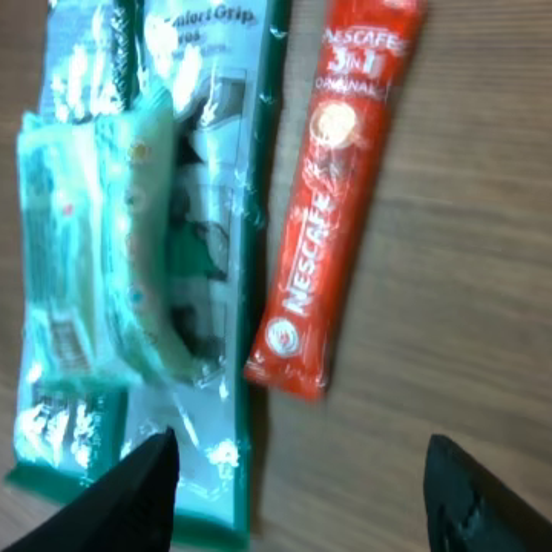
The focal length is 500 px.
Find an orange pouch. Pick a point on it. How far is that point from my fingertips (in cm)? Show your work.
Where the fingertips would meet: pixel (299, 457), depth ≈ 9.5 cm
Orange pouch: pixel (371, 25), depth ≈ 18.0 cm
Forward = object depth - fingertip depth = 18.0 - 9.5 = 8.5 cm
Right of the fingertips ≈ 2.6 cm
Down from the fingertips ≈ -12.5 cm
Total distance = √(forward² + right² + down²) = √(8.5² + 2.6² + (-12.5)²) = 15.3 cm
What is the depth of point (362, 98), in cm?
18.0
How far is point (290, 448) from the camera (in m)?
0.210
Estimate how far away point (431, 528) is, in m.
0.089
